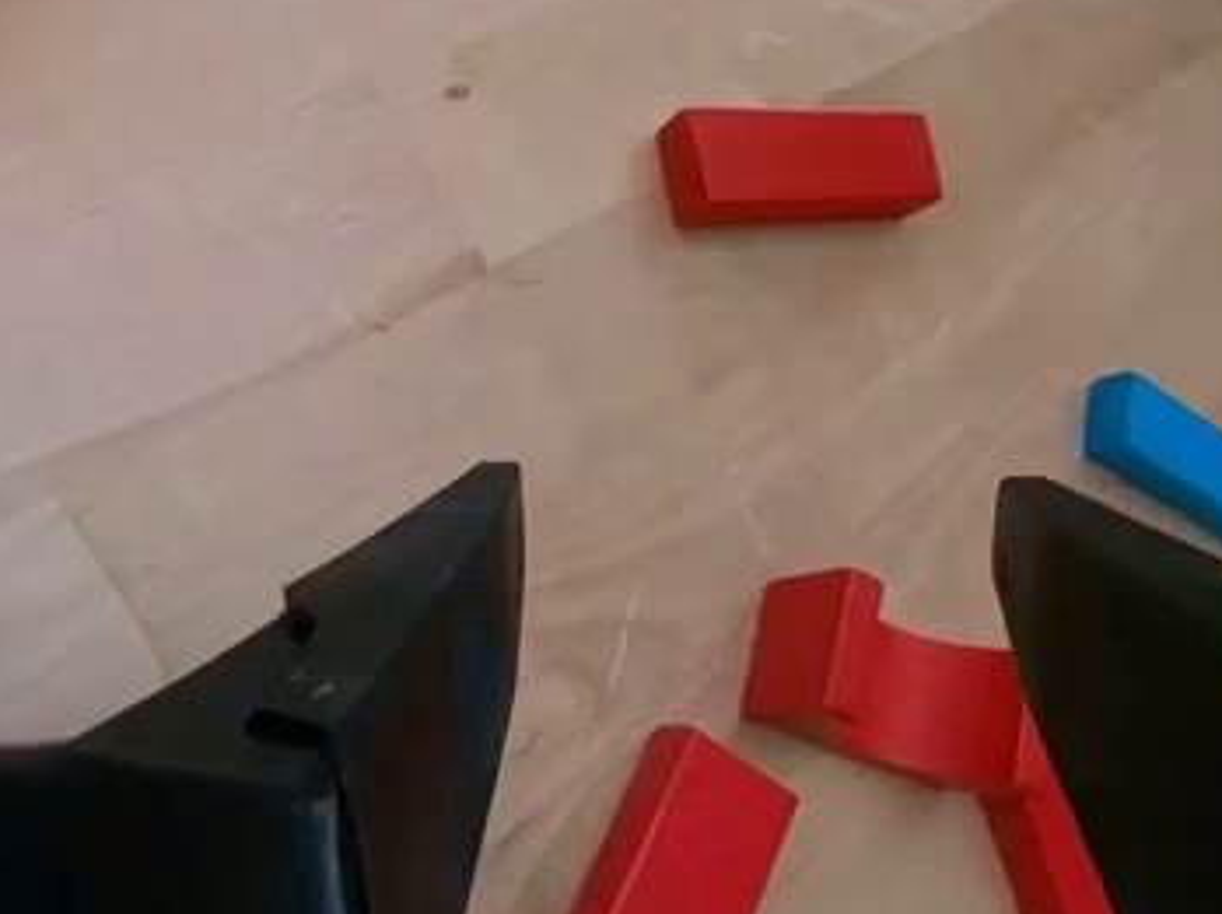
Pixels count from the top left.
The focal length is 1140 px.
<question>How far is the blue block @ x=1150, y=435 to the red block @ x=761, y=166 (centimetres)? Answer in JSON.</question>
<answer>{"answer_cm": 13.9}</answer>
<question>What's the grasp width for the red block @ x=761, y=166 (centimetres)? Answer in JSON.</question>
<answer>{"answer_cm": 2.7}</answer>
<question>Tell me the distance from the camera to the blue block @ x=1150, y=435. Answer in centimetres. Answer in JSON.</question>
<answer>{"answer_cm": 31.5}</answer>
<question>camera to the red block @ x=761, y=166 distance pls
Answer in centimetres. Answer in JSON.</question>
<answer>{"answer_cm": 26.9}</answer>
